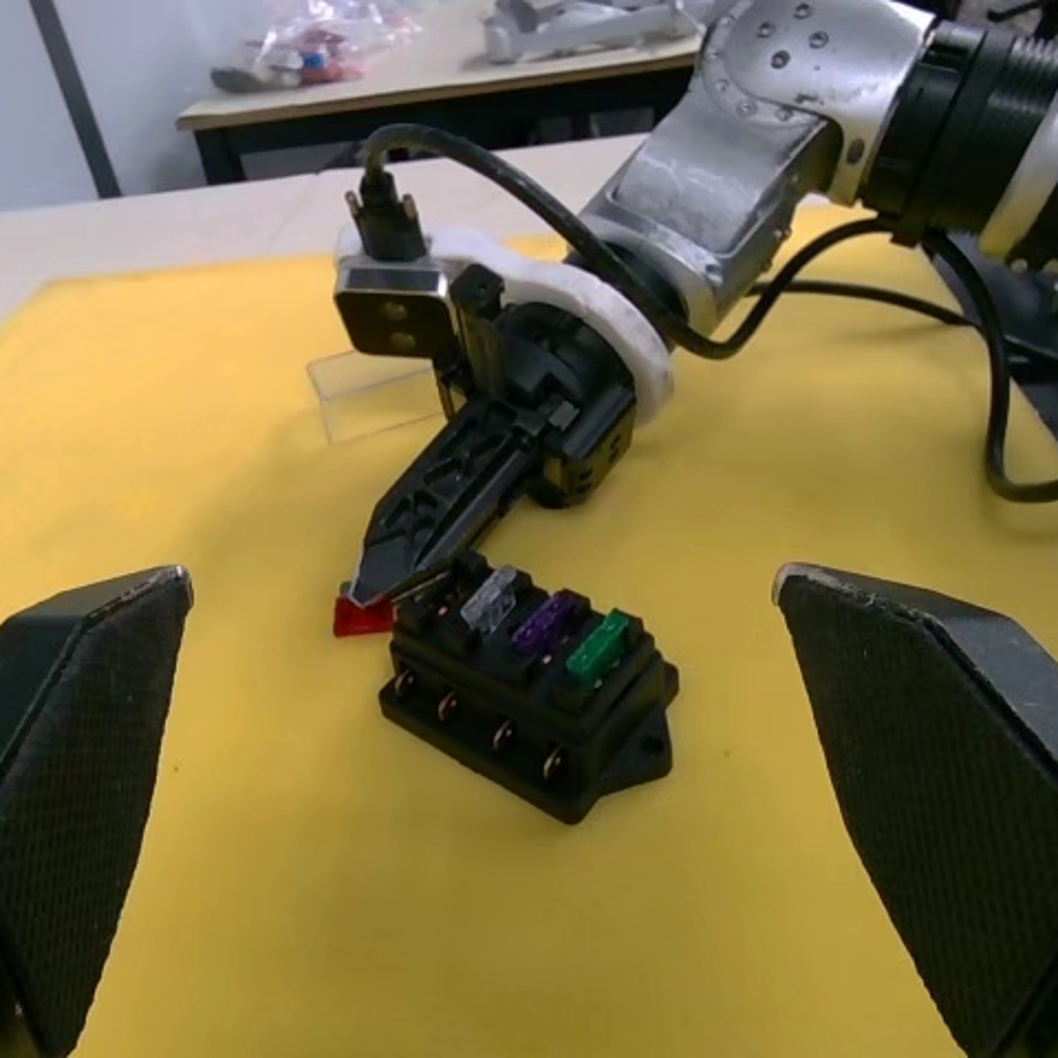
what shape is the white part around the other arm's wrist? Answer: it's rounded, like a disc or ring.
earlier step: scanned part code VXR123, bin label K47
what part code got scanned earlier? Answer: the part code scanned was VXR123.
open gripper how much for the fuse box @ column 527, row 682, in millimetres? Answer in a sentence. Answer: A gripper closing on the fuse box @ column 527, row 682 needs an opening of about 47 mm.
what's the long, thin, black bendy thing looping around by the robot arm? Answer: it's a cable.
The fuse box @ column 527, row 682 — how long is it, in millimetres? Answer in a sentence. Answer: A ruler laid along the fuse box @ column 527, row 682 would read about 71 mm.
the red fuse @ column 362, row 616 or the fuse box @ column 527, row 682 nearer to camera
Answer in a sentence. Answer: The red fuse @ column 362, row 616 and the fuse box @ column 527, row 682 differ in depth, and the closer of them is the fuse box.
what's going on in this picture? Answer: a robot arm with a black gripper is reaching down to a small red piece next to a black fuse box on a yellow surface, seen from between another gripper's two dark fingers.
